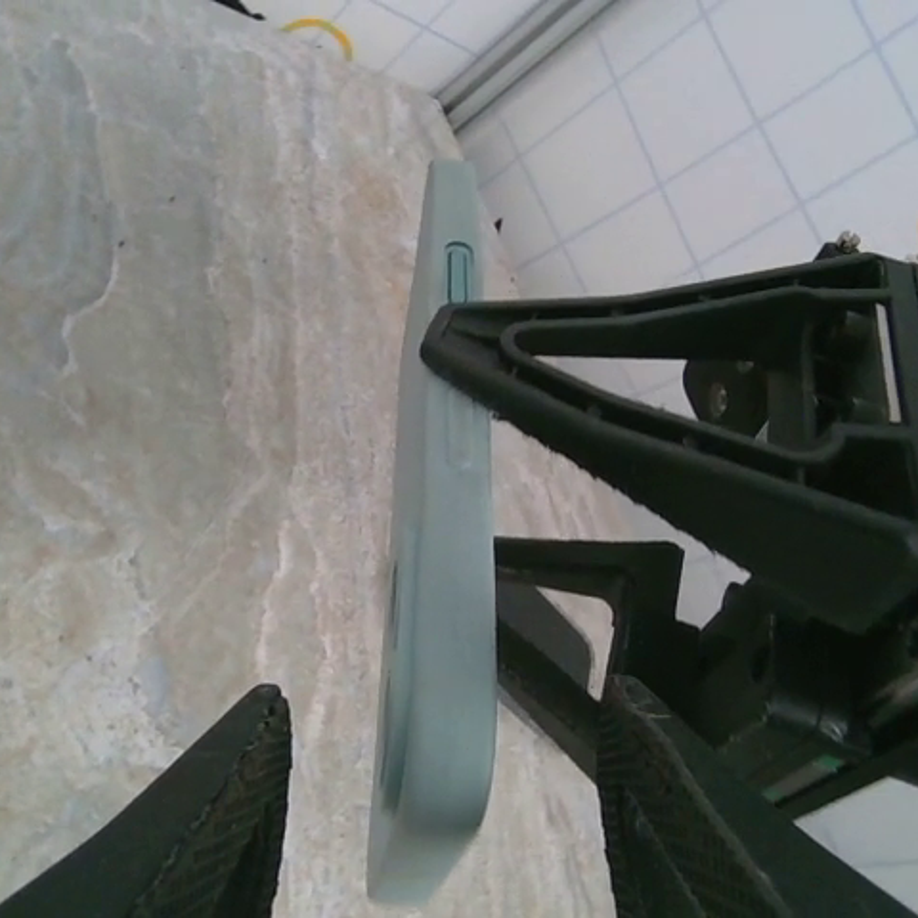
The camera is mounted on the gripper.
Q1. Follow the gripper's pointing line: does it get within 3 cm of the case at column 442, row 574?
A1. Yes.

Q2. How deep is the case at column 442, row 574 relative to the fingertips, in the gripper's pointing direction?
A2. Around 0.016 m to go.

